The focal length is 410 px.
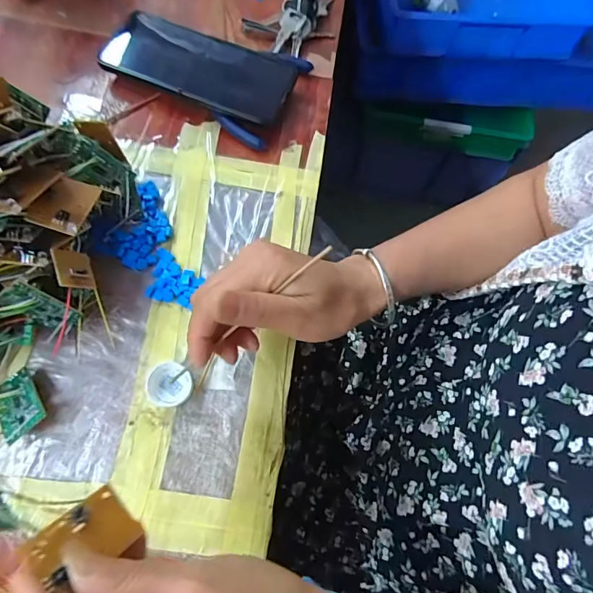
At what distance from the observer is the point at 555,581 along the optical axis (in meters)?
0.185

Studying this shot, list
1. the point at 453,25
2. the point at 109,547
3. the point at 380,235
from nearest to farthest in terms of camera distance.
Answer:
the point at 109,547 < the point at 453,25 < the point at 380,235

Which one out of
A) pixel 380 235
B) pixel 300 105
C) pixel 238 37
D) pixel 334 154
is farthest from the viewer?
pixel 380 235

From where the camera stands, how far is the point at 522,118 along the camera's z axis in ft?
2.925

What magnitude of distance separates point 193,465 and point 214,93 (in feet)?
1.053

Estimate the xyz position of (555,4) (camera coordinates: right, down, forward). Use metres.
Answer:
(0.638, -0.720, 1.007)

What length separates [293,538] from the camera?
37.9cm

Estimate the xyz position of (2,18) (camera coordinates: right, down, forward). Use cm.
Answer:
(-30.6, -29.0, 42.4)

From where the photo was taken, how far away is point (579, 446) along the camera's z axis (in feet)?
0.623

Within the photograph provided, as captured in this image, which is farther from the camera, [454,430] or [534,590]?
[454,430]

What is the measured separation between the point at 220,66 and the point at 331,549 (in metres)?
0.463

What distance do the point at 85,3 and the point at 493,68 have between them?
70.9 centimetres

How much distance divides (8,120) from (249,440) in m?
0.269

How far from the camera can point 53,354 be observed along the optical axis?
0.302 metres

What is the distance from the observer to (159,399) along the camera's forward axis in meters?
0.286

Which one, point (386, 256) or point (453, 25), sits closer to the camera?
point (386, 256)

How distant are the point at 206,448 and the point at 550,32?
0.896 meters

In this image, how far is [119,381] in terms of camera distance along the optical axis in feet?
0.979

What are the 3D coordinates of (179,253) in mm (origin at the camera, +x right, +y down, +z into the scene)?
(-96, -36, 337)

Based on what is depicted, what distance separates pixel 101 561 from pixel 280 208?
27.5 centimetres

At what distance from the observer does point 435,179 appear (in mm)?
1183

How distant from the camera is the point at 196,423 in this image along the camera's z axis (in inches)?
11.45

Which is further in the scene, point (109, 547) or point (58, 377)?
point (58, 377)
